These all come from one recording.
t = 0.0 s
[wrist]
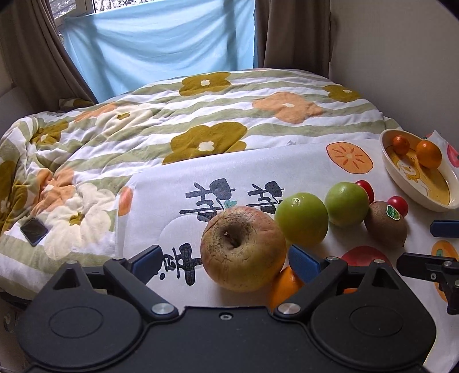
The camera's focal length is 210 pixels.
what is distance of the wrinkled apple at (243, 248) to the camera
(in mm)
155 mm

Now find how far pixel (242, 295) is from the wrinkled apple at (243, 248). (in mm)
64 mm

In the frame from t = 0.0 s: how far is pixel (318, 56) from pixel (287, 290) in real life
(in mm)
1635 mm

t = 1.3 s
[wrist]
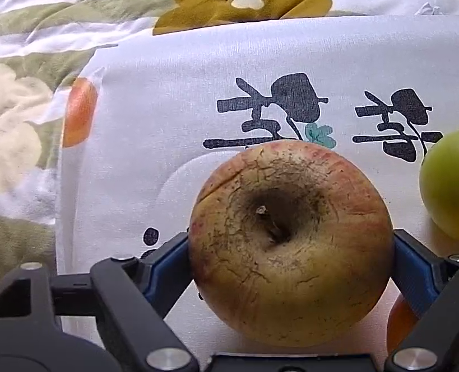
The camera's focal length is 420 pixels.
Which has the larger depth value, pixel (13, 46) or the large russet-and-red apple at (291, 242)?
Pixel (13, 46)

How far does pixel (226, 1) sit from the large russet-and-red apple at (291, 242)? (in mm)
548 mm

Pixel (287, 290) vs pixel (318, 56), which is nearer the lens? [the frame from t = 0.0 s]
Pixel (287, 290)

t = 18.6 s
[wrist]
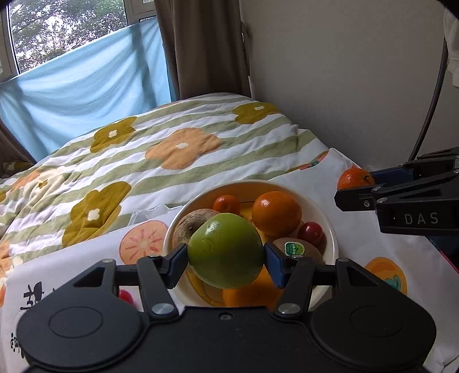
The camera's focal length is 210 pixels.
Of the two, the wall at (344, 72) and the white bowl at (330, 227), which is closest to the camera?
The white bowl

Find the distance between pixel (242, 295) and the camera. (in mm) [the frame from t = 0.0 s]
188 mm

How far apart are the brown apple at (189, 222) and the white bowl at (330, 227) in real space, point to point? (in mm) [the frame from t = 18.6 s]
165 mm

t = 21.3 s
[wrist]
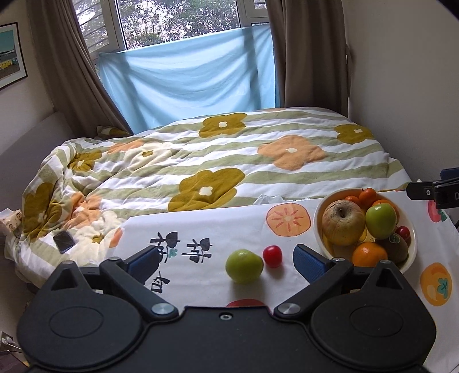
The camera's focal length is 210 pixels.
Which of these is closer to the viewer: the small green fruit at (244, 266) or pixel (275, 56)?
The small green fruit at (244, 266)

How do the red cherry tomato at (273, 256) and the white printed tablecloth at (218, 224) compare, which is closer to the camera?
The red cherry tomato

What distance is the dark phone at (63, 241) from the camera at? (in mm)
694 mm

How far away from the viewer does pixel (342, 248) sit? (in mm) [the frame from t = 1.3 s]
122 mm

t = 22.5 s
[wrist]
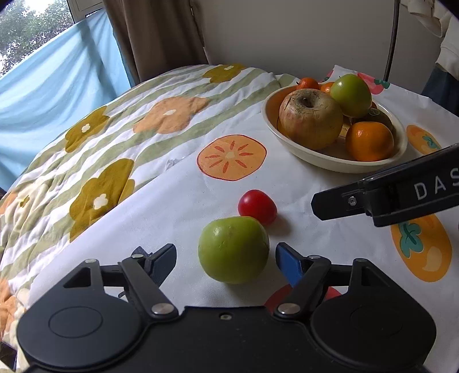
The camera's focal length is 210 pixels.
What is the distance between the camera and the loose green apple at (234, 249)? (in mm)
135 mm

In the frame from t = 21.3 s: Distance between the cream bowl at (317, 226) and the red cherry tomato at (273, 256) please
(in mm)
87 mm

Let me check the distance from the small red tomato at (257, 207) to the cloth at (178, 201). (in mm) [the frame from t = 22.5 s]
93 mm

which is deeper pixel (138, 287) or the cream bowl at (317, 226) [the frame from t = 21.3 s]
The cream bowl at (317, 226)

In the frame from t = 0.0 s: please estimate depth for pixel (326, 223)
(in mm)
198 mm

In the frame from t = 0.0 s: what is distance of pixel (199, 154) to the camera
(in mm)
641 mm

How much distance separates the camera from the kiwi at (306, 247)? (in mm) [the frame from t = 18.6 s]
212 mm

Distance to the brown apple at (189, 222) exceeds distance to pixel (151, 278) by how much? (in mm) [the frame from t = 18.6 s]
139 mm

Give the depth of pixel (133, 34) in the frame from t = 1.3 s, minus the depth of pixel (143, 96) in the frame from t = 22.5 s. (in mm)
-307 mm

